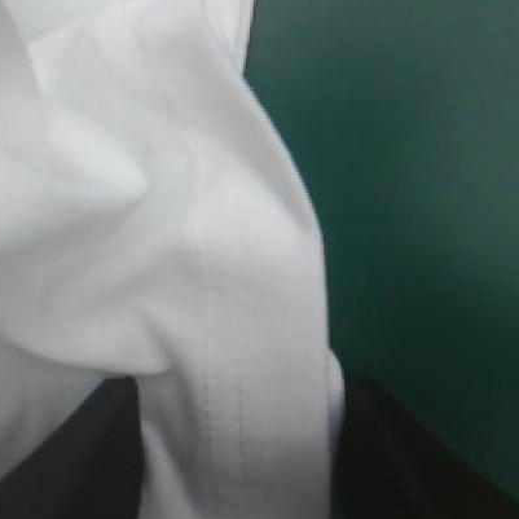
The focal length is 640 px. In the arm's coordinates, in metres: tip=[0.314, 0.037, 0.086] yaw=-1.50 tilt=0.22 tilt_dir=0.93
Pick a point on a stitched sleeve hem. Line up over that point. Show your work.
Stitched sleeve hem: at (229, 364)
Going straight down, the gripper lands at: (234, 423)
Offset right in the picture ≈ 0.000 m
Offset up in the picture ≈ 0.013 m
Picture right, in the arm's axes = (cos(yaw), sin(yaw)) = (cos(-1.50), sin(-1.50)) = (0.071, -0.997)
Picture up, in the arm's axes = (-sin(yaw), cos(yaw)) = (0.997, 0.071)
Move = offset right * picture right + offset up * picture up = 0.000 * (0.071, -0.997) + 0.013 * (0.997, 0.071) = (0.013, 0.001) m
New position = tip + move = (0.314, 0.037) + (0.013, 0.001) = (0.327, 0.038) m
Length of the move = sqrt(0.013^2 + 0.001^2) = 0.013 m
Lined up before moving (within 0.02 m)? 0.013 < 0.02, so yes
